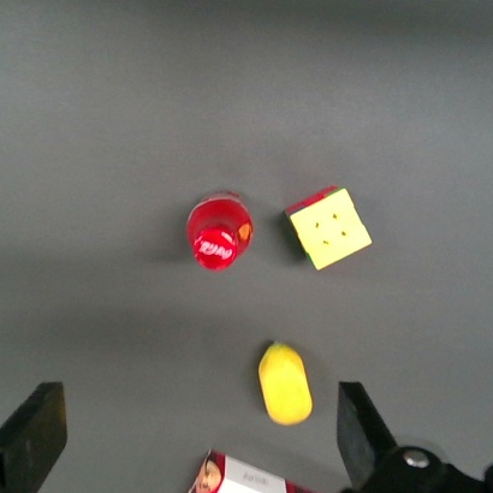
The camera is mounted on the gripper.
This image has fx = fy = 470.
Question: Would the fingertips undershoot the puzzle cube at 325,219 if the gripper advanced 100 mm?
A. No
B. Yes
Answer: B. Yes

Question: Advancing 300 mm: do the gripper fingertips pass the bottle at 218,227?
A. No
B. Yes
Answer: B. Yes

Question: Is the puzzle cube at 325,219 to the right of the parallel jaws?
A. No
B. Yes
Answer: B. Yes

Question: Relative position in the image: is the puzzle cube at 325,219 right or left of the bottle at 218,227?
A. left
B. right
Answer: B. right

